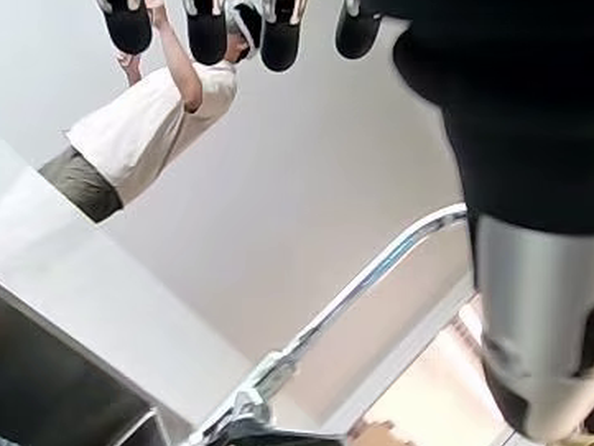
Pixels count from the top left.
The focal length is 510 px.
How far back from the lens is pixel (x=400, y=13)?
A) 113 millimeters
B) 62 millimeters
B
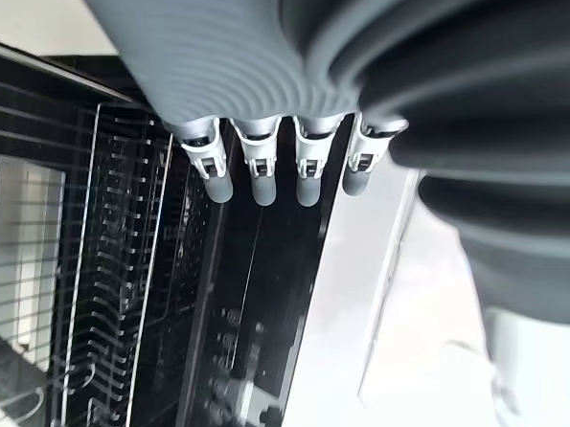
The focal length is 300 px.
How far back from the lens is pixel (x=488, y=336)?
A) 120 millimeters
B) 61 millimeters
A
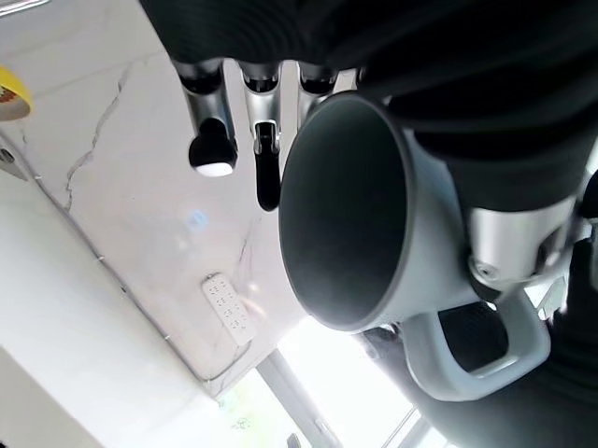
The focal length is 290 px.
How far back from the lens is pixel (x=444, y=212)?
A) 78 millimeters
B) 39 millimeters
A
